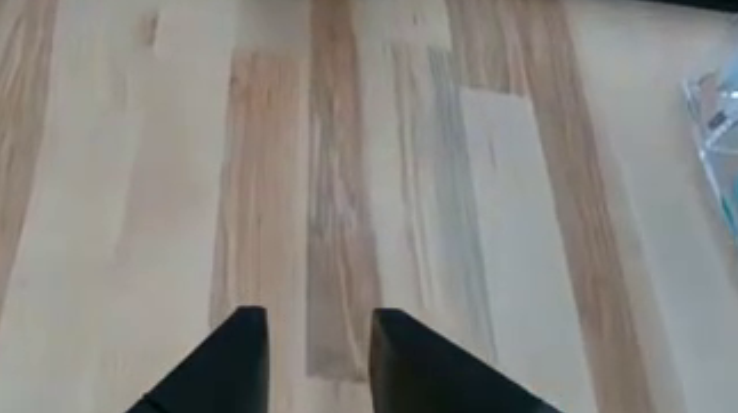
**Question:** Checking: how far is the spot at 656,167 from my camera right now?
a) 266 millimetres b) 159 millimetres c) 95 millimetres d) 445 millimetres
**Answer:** d

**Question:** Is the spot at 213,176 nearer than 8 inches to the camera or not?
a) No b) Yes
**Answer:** a

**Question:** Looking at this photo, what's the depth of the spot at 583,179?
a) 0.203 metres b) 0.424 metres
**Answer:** b

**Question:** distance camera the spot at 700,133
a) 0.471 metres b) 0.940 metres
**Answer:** a

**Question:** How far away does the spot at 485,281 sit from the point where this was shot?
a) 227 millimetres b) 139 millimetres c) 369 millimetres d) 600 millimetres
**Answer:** c

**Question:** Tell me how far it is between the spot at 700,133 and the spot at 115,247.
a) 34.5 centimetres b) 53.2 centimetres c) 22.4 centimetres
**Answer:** a

